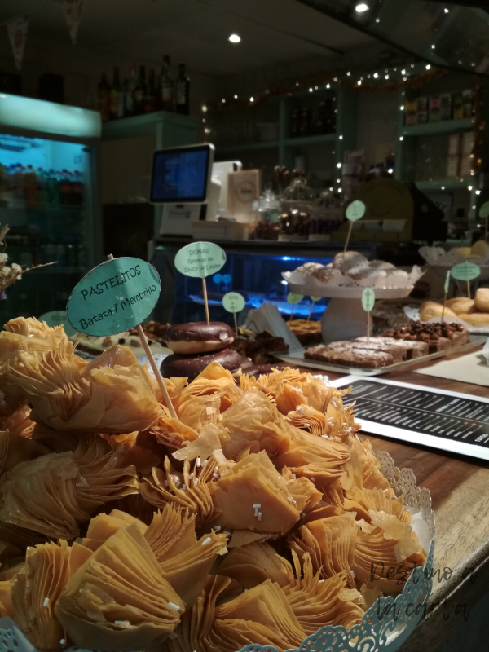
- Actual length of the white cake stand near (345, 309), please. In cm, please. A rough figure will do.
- My estimate is 31 cm.
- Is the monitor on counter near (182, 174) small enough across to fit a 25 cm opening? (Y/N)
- N
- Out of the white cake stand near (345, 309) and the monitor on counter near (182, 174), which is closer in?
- The white cake stand, it seems.
